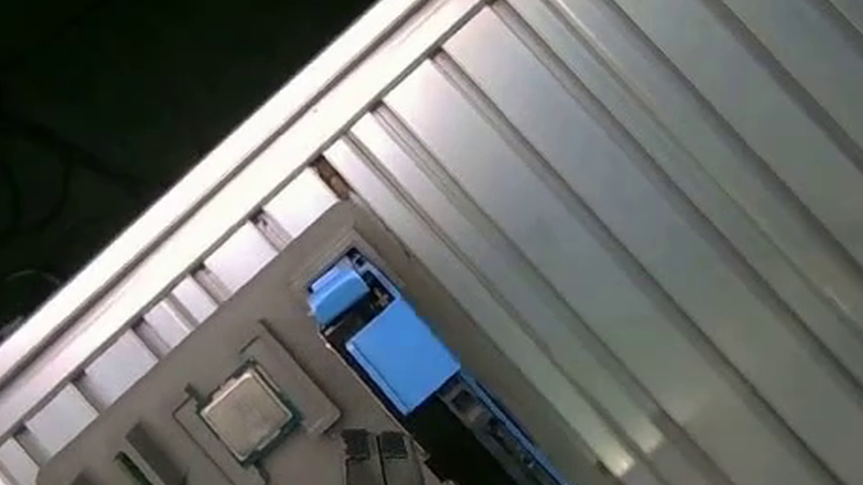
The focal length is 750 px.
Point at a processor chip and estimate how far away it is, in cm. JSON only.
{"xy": [247, 414], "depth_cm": 34.3}
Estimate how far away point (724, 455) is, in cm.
35.8
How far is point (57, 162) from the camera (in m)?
1.202
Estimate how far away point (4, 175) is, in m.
1.205
